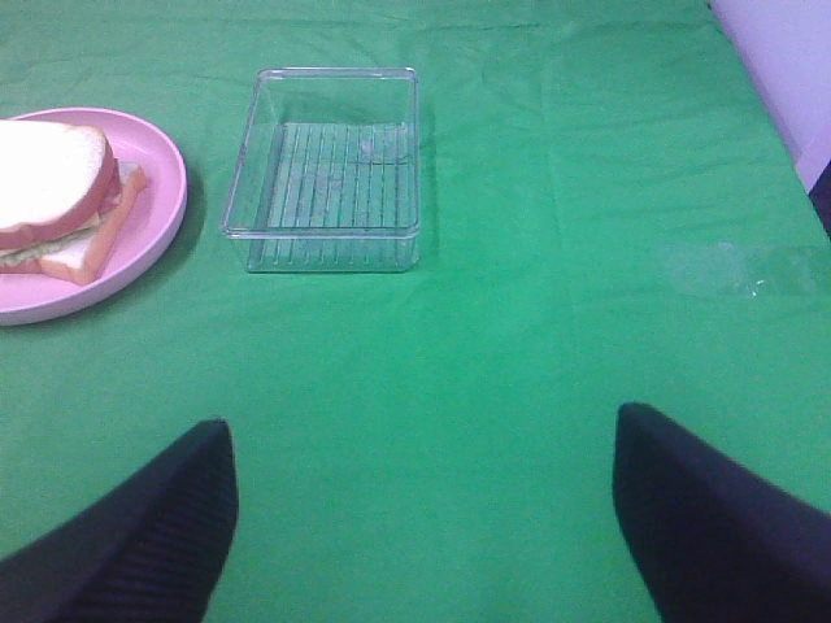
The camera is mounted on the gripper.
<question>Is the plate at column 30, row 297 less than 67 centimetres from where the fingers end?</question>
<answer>yep</answer>
